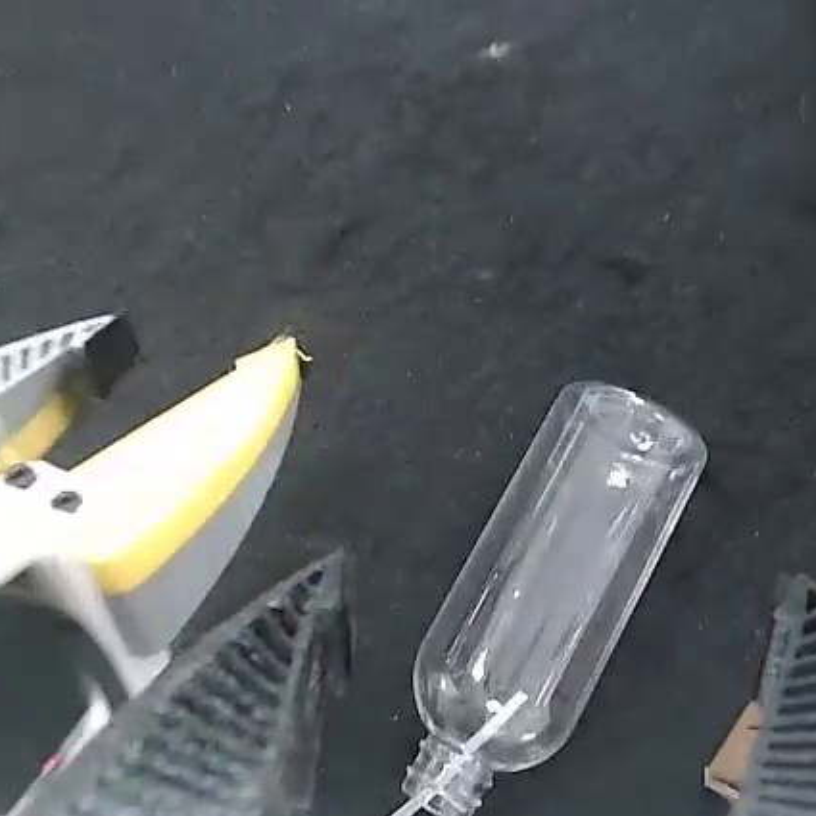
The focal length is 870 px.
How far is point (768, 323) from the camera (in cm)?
26.1
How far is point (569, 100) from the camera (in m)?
0.288
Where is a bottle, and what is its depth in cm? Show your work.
Location: (534, 613)
Endpoints: (462, 567), (615, 645)
Apparent size = √((615 - 462)² + (645 - 567)²) = 172 px
Physical size ≈ 4.6 cm
Depth = focal length · physical size / apparent size = 870 · 4.6 / 172 = 23.3 cm
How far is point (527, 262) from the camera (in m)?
0.272
